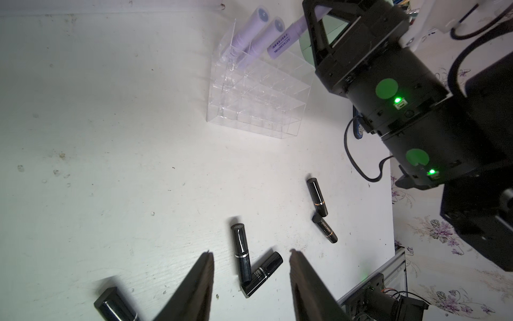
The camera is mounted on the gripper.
Query: Advancing 6.8 in: do the gripper fingertips pass the organizer near (253,88)? Yes or no?
Result: No.
Query: Left or right in the image: which way should the black lipstick tube near (318,220) be moved to line up with the gripper?
Result: left
Query: Moving the lilac tube near (280,45) toward the black lipstick tube near (318,220): up or down, as seen in the picture?
Result: down
Query: which direction in depth does the lilac tube near (280,45) travel to get to the black lipstick tube near (318,220): farther from the camera or closer to it?
Result: farther
Query: Moving the organizer near (253,88) toward the black lipstick tube near (318,220): up or down, as seen in the picture?
Result: down
Query: For lining up with the lilac tube near (280,45), which lateral direction is correct for the gripper?
Result: right
